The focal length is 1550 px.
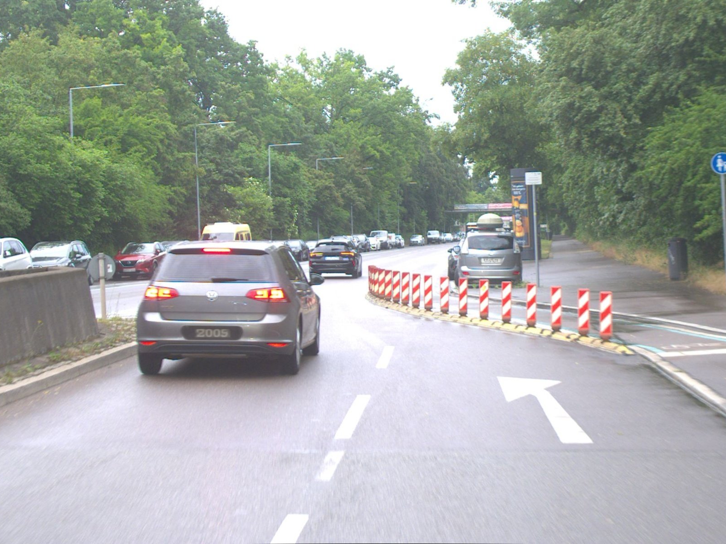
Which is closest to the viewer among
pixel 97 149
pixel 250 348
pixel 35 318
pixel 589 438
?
pixel 589 438

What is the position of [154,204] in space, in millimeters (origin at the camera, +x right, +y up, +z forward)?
(-9762, 3139, 72966)

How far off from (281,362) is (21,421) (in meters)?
3.20

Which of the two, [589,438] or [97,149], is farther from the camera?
[97,149]

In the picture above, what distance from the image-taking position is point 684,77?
35.0 meters

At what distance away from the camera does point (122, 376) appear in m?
17.0

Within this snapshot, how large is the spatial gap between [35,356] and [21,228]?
142ft

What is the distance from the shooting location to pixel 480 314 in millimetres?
25927

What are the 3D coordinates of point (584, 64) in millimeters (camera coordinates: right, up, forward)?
(5149, 4797, 36080)

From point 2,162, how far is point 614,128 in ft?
101

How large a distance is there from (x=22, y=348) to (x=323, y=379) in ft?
10.4

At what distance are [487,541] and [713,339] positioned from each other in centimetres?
1387

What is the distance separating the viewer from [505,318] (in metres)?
27.6

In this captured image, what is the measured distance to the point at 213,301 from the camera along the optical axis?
1538 centimetres

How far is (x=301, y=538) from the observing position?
27.1ft

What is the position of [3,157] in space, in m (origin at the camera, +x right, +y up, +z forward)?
(-14.11, 4.49, 61.20)

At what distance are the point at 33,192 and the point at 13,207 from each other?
3228 mm

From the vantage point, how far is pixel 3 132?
61808 millimetres

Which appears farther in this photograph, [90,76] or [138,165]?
[90,76]

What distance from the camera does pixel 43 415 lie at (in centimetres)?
1346

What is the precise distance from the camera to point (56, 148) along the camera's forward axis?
60.5 metres

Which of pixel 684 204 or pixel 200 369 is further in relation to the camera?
pixel 684 204

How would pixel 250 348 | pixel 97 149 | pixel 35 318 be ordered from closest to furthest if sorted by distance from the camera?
pixel 250 348 < pixel 35 318 < pixel 97 149
